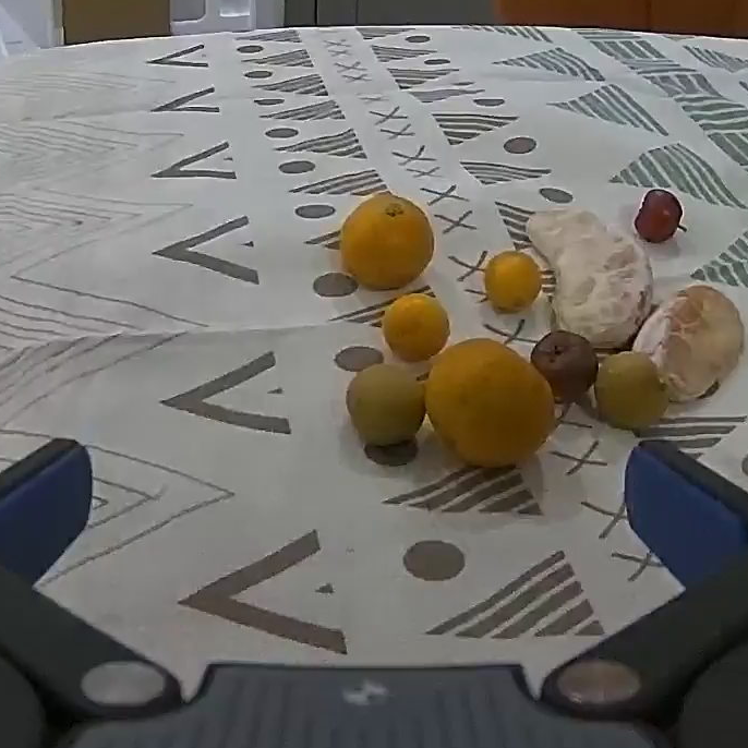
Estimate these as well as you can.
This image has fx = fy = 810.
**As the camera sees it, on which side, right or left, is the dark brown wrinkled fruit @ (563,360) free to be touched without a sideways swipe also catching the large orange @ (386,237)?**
right

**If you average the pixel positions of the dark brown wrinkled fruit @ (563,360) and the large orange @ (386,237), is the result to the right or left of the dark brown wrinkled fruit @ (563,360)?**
left

